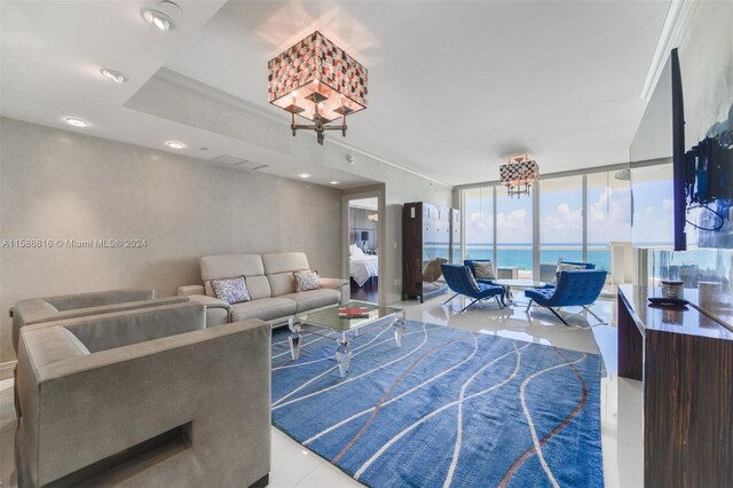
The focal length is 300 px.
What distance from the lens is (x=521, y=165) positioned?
513 cm

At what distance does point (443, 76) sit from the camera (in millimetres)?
2773

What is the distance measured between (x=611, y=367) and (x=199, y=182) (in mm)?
5198

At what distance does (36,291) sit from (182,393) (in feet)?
9.73

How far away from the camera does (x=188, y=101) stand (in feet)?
9.54

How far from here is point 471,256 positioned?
841cm

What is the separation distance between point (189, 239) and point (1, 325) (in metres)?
1.79

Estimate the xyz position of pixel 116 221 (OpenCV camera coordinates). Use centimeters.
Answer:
(-281, -25, 338)

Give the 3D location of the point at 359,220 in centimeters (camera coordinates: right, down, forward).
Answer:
(-24, -76, 973)

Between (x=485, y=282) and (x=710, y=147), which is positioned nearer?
(x=710, y=147)

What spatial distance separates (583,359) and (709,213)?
214 centimetres

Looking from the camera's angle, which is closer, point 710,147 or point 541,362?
point 710,147

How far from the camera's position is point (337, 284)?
4906 millimetres

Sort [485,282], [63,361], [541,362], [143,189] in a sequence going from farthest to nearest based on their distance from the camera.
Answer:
[485,282], [143,189], [541,362], [63,361]

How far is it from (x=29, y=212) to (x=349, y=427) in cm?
353

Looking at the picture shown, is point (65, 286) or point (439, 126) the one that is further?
point (439, 126)

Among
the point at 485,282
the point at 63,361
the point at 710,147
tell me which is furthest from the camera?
the point at 485,282

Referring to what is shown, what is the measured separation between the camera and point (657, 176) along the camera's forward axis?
208cm

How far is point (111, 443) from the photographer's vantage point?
1.05 m

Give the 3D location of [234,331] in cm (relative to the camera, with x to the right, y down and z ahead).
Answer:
(-62, 41, 141)

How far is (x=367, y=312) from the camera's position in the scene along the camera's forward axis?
134 inches

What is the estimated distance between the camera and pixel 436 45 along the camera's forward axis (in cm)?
234

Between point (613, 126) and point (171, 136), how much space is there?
550 centimetres
